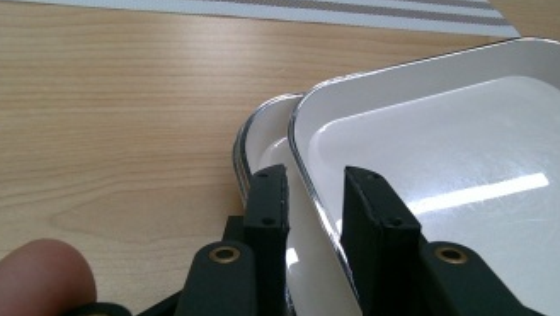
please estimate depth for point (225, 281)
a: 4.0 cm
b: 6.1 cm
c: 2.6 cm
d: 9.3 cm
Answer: b
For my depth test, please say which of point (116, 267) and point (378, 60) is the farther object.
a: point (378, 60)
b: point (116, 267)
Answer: a
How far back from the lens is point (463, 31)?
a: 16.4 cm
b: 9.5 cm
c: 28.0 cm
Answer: c
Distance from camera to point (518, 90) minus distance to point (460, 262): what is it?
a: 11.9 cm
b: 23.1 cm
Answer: a
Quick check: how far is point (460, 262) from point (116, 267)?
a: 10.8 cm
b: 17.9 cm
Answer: a
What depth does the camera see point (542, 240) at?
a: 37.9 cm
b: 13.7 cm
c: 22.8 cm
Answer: b
